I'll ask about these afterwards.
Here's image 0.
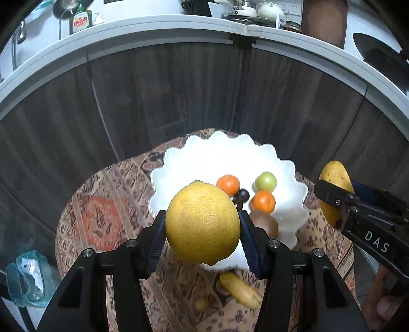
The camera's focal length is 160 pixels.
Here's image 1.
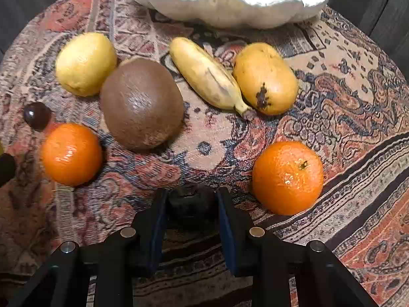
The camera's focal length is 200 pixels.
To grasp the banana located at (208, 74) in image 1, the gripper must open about 3.0 centimeters.
